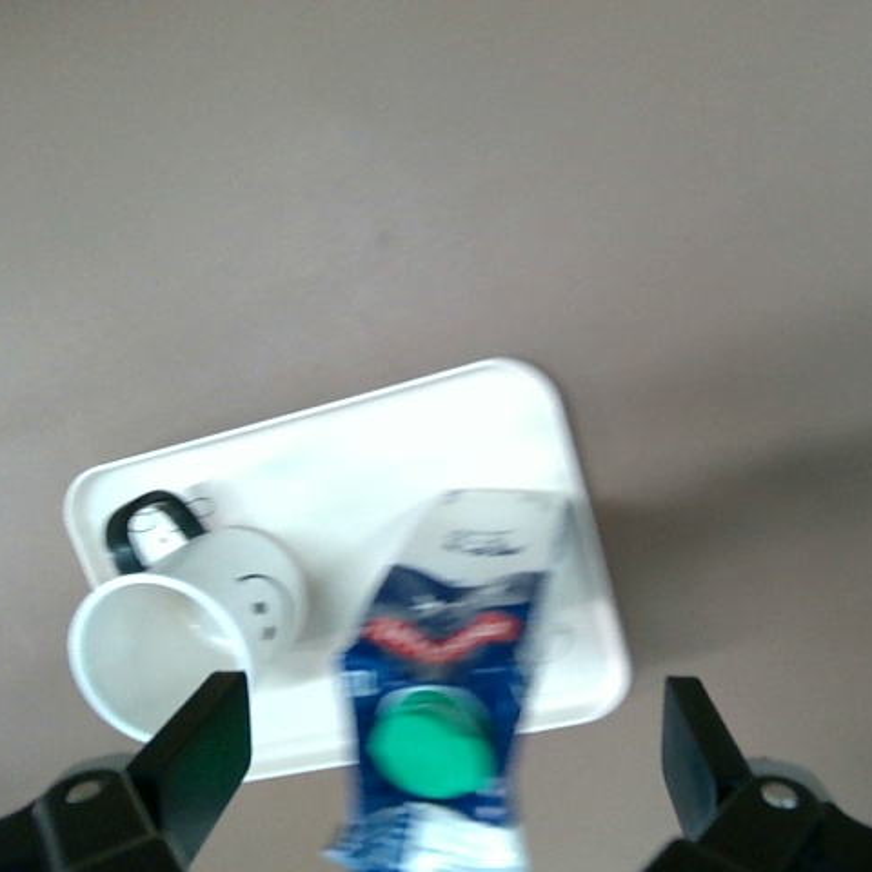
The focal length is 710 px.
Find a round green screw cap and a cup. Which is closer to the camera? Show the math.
Round green screw cap: pixel (429, 749), depth ≈ 21.4 cm
Cup: pixel (220, 607), depth ≈ 35.0 cm
Depths: 21.4 < 35.0
Answer: round green screw cap
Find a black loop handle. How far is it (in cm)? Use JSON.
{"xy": [124, 553], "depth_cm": 37.2}
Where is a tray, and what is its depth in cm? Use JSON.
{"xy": [336, 480], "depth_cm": 41.0}
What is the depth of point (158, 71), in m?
0.38
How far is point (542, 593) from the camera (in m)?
0.27
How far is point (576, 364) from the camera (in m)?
0.38
